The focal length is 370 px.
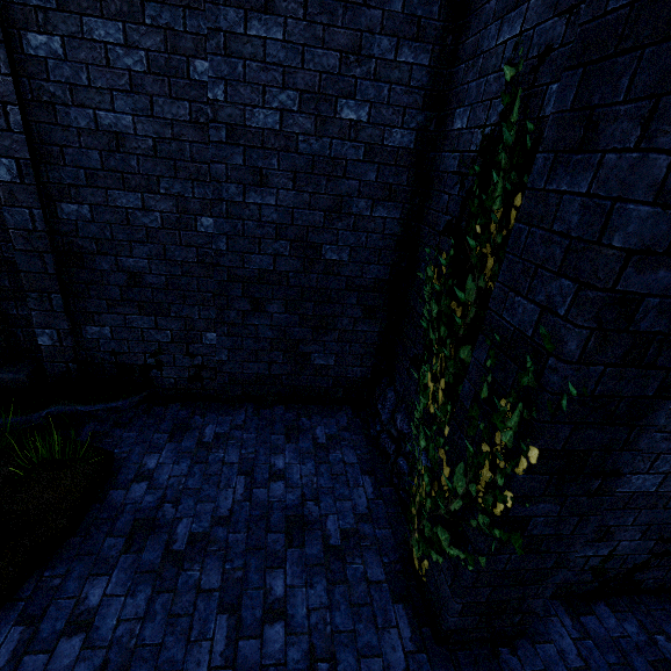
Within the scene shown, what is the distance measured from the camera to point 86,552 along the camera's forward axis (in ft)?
10.8

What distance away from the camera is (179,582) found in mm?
3143

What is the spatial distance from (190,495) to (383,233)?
3816 millimetres

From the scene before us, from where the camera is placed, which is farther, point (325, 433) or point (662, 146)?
point (325, 433)

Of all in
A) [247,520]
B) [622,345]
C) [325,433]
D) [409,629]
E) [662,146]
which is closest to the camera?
[662,146]

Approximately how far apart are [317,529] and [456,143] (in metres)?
4.17

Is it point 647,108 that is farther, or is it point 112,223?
point 112,223

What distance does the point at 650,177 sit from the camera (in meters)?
1.50

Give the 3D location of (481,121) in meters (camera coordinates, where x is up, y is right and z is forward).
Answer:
(1.88, 1.28, 3.36)

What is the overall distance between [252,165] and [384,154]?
152cm

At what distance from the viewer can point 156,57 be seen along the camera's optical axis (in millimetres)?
3755

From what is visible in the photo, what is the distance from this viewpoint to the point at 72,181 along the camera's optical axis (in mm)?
4102

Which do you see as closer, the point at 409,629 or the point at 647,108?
the point at 647,108

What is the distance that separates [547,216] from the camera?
6.67ft

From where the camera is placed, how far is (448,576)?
110 inches

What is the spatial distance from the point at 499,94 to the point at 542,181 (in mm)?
1507

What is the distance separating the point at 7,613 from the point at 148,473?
1.56 metres

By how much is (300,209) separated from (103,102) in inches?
87.2

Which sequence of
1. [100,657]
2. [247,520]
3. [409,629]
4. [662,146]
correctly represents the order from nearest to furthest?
[662,146]
[100,657]
[409,629]
[247,520]

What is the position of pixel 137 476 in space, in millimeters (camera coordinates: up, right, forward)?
(-1601, -2240, 4112)

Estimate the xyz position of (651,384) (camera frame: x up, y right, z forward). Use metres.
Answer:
(-0.27, 1.68, 1.98)

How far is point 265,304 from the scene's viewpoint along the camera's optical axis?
4971 millimetres

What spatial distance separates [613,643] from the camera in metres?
3.12
